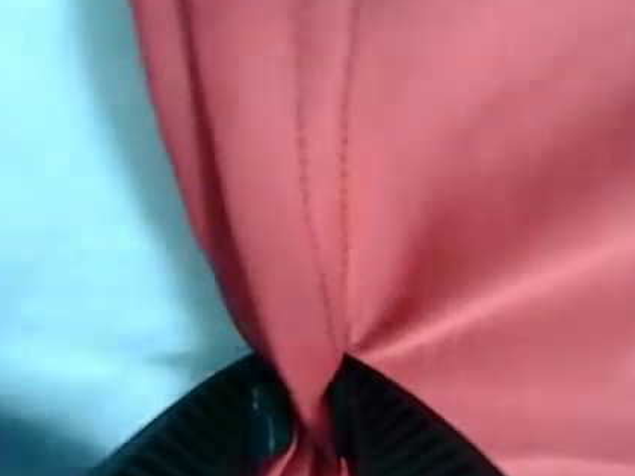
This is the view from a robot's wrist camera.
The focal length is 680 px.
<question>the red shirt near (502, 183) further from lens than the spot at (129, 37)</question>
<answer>yes</answer>
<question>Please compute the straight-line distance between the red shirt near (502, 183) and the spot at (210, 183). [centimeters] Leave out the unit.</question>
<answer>5.5</answer>
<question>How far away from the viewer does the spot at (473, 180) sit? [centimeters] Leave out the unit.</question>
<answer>12.9</answer>
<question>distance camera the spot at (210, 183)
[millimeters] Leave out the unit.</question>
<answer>120</answer>
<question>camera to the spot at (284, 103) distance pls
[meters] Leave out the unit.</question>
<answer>0.117</answer>
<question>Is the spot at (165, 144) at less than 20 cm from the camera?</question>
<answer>yes</answer>
